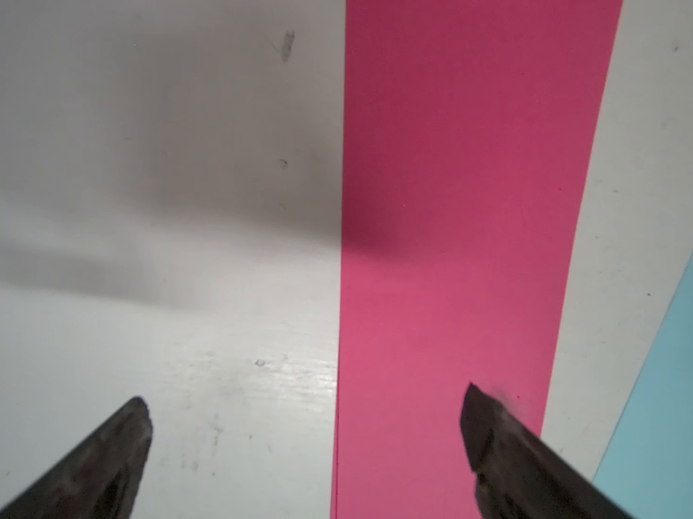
am i left of the light blue sheet located at x=685, y=458
Yes.

Specify the displacement of the fingertips to the paper located at x=482, y=33, resolved along the gripper's left-right, up-down and forward-back axes. A rough figure will do. Say it as you would aloud.
Right: sixty-five millimetres; up: ninety-five millimetres; forward: seventy-five millimetres.

Determine the axial distance between the fingertips and the light blue sheet located at x=685, y=458. A rough figure will do. Say it as you would aloud.
Forty-six millimetres.

To point directly at the light blue sheet located at x=685, y=458, which way does the arm need to shift in the wrist camera view, upward or downward?
Down.

